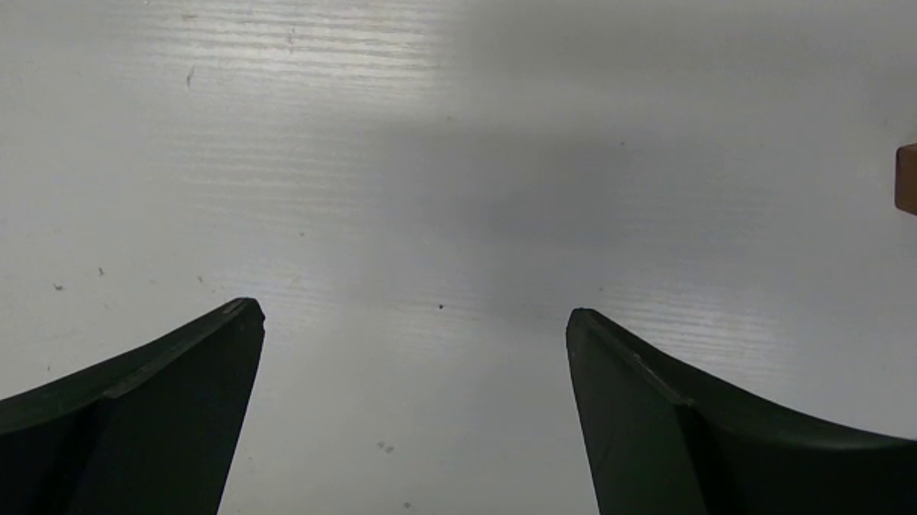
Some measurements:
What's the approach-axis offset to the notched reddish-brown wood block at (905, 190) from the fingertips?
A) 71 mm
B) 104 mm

B)

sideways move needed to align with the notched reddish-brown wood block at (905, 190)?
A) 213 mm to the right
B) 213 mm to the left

A)

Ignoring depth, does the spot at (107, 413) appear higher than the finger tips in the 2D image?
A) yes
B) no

B)

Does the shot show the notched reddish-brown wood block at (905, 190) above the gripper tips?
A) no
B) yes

B)

